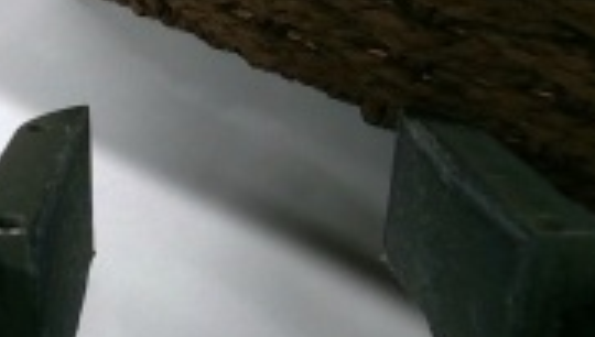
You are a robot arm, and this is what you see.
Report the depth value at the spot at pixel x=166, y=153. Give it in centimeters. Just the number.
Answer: 14.4
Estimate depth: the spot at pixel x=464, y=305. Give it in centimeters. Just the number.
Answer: 8.6
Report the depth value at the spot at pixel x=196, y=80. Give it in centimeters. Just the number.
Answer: 15.2
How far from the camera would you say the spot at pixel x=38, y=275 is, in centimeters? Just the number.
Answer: 6.9
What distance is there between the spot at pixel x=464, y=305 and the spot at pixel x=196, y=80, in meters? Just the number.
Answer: 0.084
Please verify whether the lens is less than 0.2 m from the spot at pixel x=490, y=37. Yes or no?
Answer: yes
